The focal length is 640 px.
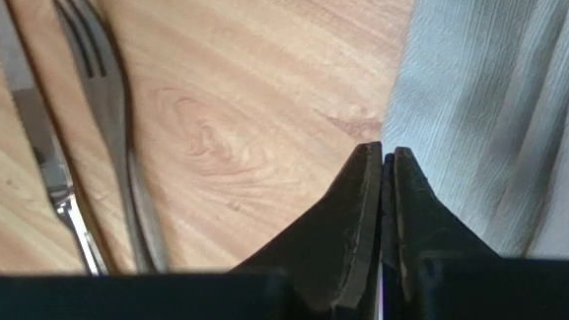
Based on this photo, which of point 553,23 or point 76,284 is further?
point 553,23

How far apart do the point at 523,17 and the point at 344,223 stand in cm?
9.9

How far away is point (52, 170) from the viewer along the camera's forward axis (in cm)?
29.8

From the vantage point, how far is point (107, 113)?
0.264 meters

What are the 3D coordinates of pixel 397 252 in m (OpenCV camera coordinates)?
(0.016, 0.013, 0.087)

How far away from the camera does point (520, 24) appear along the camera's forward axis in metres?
0.165

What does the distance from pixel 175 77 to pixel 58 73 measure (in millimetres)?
64

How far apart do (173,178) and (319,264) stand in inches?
7.39

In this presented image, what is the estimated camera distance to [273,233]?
0.246m

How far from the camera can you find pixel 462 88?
0.589ft

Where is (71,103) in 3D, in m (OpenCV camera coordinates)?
(-0.088, -0.025, 0.282)

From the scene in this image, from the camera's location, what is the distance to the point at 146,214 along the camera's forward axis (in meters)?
0.281

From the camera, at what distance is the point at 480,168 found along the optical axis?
0.185m

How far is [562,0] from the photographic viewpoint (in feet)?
0.515

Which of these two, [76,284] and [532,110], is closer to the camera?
[76,284]

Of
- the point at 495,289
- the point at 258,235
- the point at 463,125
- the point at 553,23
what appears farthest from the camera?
the point at 258,235

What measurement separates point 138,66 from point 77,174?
0.069m

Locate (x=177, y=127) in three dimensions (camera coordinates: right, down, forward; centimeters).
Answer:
(-4.0, -1.3, 25.4)

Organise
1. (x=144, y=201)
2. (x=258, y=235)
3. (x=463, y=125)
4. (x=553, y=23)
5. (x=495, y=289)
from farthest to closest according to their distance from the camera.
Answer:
1. (x=144, y=201)
2. (x=258, y=235)
3. (x=463, y=125)
4. (x=553, y=23)
5. (x=495, y=289)

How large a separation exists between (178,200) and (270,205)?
0.045 meters

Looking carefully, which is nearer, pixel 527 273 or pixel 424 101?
pixel 527 273

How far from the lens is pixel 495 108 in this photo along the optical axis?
17.7 cm

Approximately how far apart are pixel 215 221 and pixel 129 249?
0.056m
